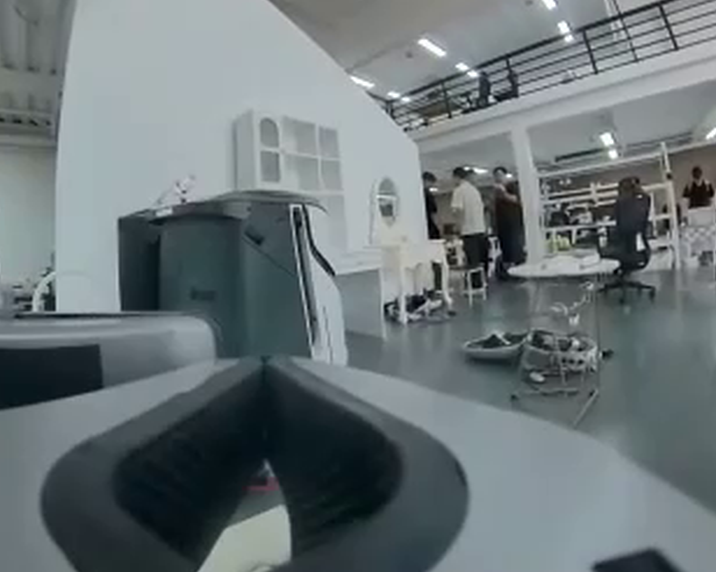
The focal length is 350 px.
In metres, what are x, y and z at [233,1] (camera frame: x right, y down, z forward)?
(-0.965, -2.375, 2.171)

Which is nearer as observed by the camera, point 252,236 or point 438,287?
point 252,236

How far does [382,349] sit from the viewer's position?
2.678 m

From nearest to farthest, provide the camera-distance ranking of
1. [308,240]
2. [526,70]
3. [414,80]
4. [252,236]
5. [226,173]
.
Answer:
1. [252,236]
2. [308,240]
3. [226,173]
4. [526,70]
5. [414,80]

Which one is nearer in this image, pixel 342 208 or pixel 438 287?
pixel 342 208

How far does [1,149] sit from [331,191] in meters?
3.945

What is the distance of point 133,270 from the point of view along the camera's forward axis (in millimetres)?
1448

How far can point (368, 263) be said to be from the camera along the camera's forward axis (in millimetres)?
2811

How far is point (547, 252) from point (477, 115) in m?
2.335

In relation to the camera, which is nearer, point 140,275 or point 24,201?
point 140,275

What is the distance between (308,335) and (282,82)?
2.338 m

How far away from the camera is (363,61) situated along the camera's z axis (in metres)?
6.151

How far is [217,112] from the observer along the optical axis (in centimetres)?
213.4

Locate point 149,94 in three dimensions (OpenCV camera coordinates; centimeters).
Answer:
(-127.7, -115.6, 168.8)

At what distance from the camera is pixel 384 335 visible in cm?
301.5

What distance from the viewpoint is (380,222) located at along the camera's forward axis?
354.1 cm

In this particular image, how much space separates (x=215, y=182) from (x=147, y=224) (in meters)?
0.887

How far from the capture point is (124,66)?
1043mm

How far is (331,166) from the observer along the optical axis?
294.3 cm

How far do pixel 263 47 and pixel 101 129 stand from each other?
2027 millimetres

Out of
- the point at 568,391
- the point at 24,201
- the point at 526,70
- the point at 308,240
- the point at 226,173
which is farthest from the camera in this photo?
the point at 526,70

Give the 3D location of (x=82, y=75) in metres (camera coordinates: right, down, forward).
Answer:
(-1.062, -0.777, 0.917)

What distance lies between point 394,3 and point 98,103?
6.576 m
